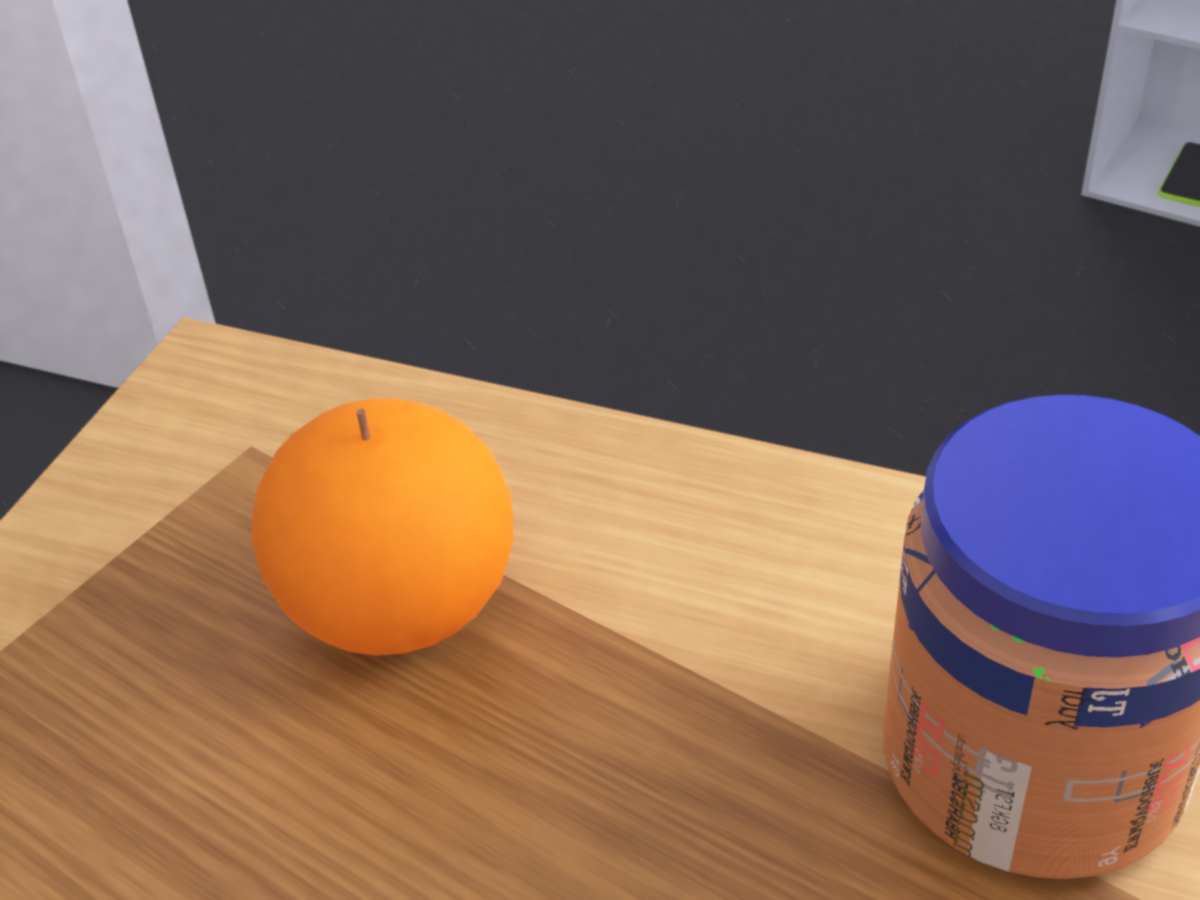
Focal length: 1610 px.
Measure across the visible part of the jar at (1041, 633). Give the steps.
True size: about 12.6 cm
Edge pixels: (1041, 397), (1041, 877)
Size in the image = 877 - 397 = 480 px
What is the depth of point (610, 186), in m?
2.269
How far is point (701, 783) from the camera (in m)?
0.459
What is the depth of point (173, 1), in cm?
274.8
